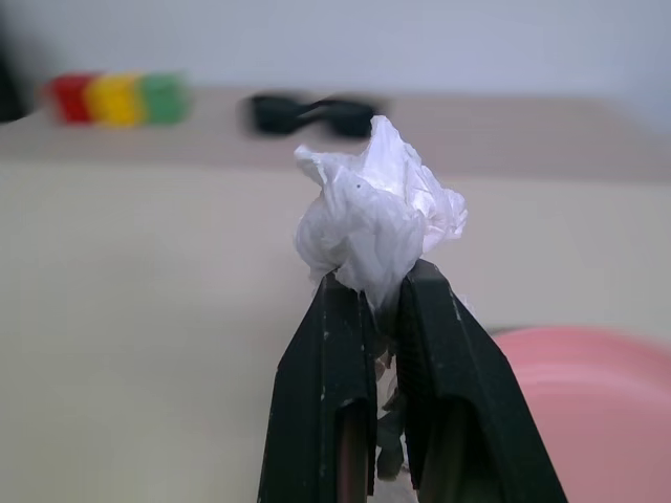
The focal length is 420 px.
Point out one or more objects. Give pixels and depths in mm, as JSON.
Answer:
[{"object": "crumpled white tissue", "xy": [375, 215], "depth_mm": 77}]

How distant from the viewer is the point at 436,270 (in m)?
0.080

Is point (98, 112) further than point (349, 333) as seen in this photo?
Yes

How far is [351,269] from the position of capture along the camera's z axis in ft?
0.254

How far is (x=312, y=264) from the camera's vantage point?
0.091 metres

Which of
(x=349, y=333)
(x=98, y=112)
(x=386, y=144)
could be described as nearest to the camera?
(x=349, y=333)

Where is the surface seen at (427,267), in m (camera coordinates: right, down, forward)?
(0.019, 0.004, 0.082)

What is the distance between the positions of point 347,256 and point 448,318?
22mm

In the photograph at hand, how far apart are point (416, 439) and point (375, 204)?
4.1 cm

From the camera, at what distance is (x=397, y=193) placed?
0.288 feet

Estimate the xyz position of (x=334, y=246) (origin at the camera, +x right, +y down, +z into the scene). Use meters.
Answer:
(0.001, -0.001, 0.082)

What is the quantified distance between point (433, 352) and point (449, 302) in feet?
0.038

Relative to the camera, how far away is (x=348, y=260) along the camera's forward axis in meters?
0.079

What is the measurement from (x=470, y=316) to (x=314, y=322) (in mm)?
26

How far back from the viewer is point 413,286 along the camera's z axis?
74 millimetres

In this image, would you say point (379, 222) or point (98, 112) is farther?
point (98, 112)

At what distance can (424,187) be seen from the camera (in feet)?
0.319

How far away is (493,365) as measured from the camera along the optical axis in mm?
63
